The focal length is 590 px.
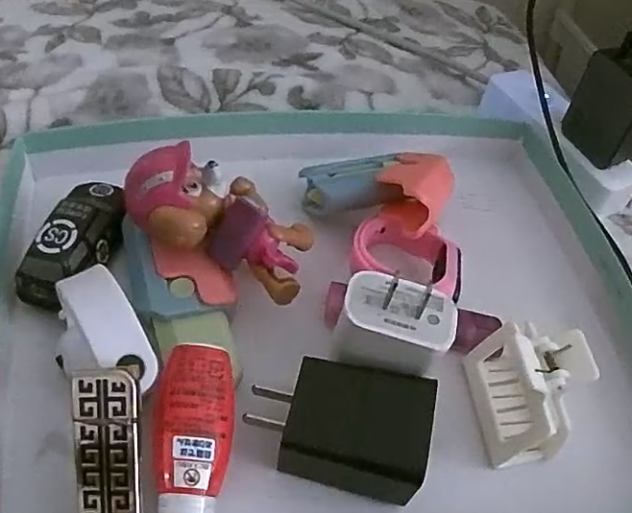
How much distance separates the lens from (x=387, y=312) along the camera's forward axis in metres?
0.212

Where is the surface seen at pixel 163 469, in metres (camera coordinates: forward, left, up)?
(0.179, 0.049, -0.069)

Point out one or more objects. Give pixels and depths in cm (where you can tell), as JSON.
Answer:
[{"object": "white charger plug", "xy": [393, 325], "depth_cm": 20.8}, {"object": "gold patterned bar", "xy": [111, 493], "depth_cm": 16.1}, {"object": "black charger plug", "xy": [354, 431], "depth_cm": 19.4}, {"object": "black toy car", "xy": [66, 244], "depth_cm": 22.9}, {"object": "pink watch", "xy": [421, 246]}, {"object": "red glue tube", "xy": [198, 435], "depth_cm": 18.5}]

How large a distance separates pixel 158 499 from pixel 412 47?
14.87 inches

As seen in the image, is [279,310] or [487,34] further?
[487,34]

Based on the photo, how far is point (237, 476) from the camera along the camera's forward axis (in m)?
0.205

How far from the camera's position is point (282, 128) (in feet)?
1.030

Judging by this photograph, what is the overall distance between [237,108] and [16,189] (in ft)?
0.482

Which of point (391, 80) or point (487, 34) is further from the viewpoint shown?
point (487, 34)

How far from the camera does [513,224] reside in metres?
0.320

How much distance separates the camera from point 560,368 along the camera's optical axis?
0.681ft

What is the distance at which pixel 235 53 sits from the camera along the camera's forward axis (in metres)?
0.403

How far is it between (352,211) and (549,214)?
11.9 centimetres

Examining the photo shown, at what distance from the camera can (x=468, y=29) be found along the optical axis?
494mm

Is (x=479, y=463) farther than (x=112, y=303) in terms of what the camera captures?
Yes

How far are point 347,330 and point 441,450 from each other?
6.5 cm

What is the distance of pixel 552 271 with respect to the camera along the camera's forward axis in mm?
302

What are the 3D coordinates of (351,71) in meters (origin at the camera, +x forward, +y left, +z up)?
(0.403, -0.028, 0.131)
